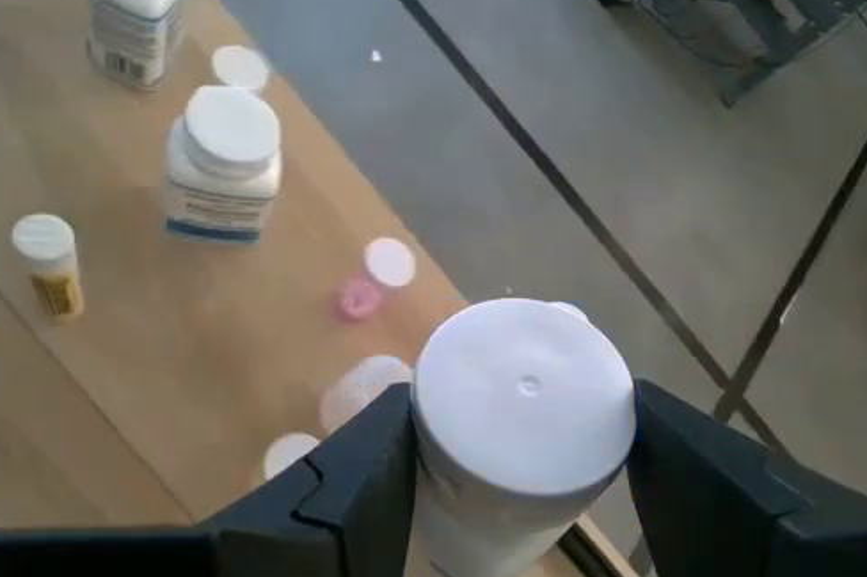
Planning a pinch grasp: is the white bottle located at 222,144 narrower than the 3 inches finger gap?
yes

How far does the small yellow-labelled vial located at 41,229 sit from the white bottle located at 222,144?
approximately 2.9 inches

